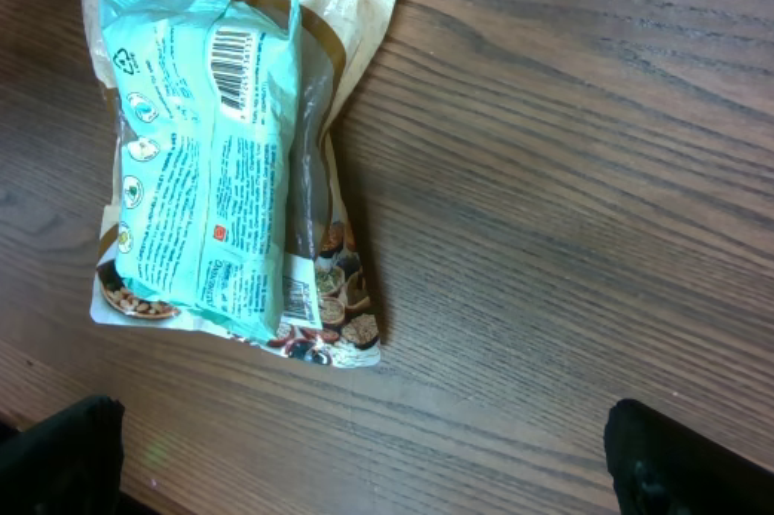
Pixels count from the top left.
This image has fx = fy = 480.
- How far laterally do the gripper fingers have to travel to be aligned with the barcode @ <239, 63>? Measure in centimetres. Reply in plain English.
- About 4.3 cm to the left.
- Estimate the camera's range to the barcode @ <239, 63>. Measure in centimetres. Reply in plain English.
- The camera is 15.0 cm from the barcode @ <239, 63>.
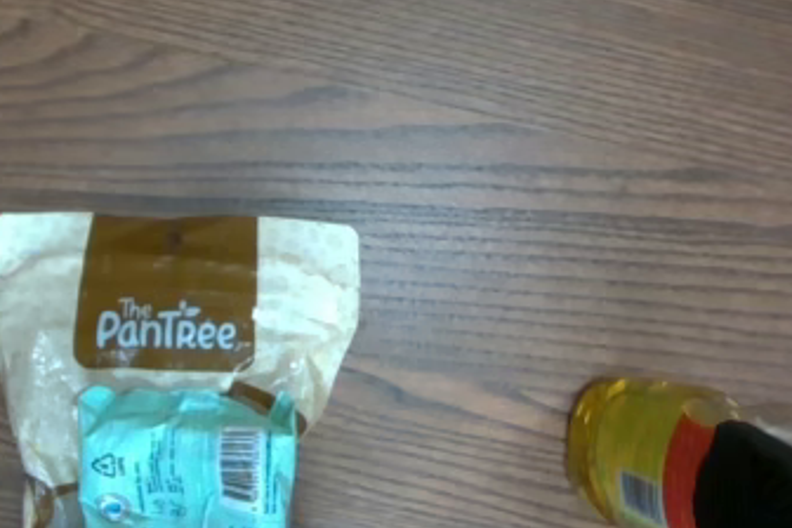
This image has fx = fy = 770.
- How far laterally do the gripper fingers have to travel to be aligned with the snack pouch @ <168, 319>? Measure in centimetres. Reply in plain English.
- About 5.3 cm to the left.
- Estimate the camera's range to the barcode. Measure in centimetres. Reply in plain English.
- The camera is 26.9 cm from the barcode.
